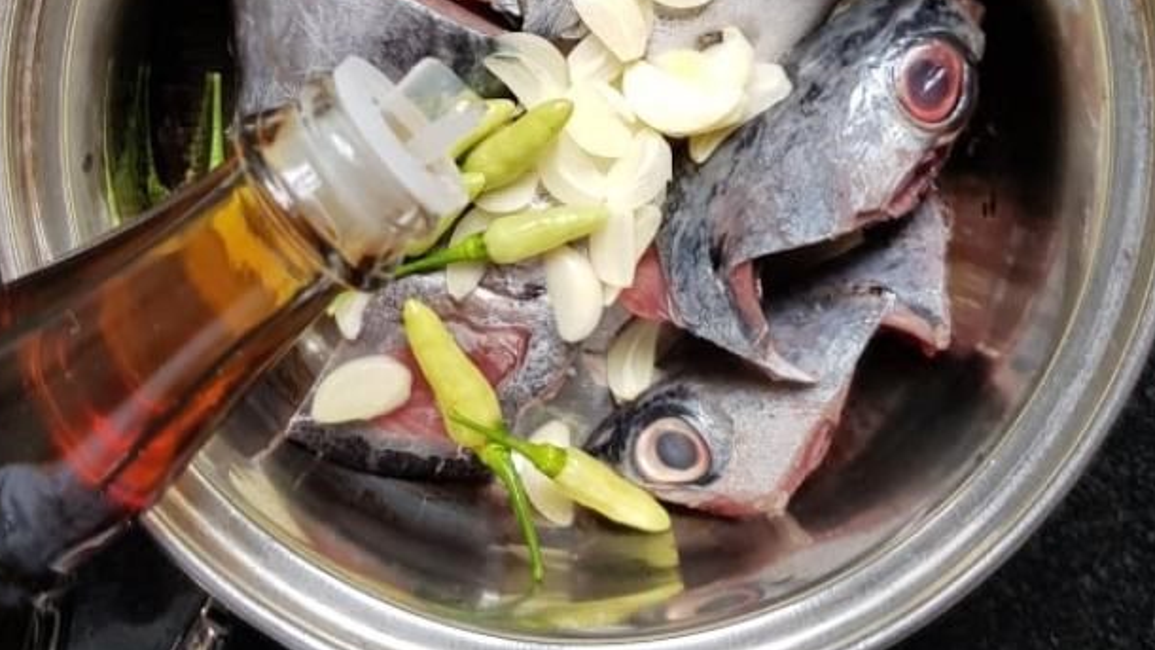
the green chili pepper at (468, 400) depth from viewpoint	481 millimeters
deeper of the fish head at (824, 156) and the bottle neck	the fish head
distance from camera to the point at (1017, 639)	535 millimeters
